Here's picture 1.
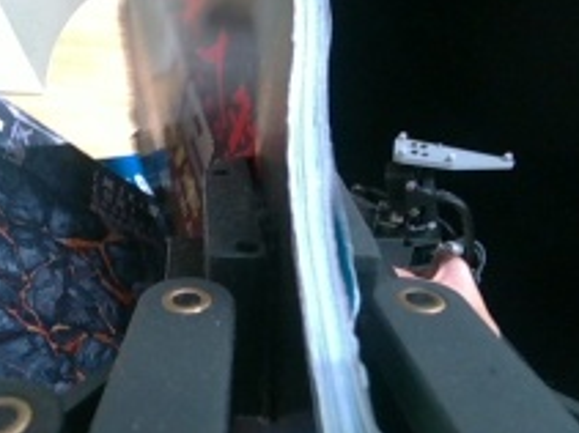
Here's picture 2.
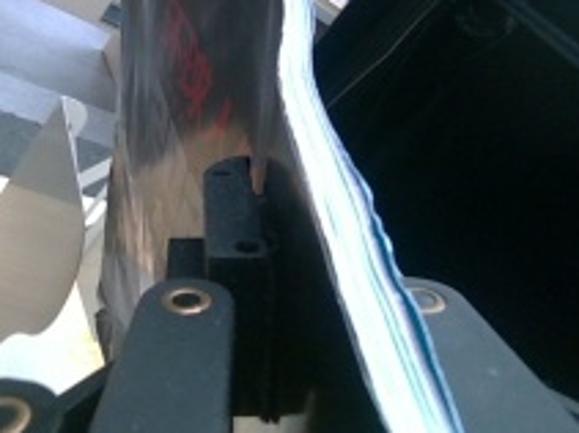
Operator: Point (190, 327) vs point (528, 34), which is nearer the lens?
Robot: Point (190, 327).
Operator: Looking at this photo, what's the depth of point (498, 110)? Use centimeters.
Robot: 157.8 cm.
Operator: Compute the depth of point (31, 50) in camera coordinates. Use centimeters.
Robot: 191.9 cm.
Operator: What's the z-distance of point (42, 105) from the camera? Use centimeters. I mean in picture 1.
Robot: 38.9 cm.
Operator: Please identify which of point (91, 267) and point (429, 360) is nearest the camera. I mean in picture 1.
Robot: Point (429, 360).
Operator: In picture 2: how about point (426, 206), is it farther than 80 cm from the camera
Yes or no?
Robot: Yes.
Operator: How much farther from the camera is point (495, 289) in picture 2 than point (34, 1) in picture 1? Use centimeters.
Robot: 110.5 cm.
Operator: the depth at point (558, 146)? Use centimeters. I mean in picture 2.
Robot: 144.5 cm.
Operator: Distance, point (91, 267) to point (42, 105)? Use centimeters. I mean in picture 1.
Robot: 16.8 cm.
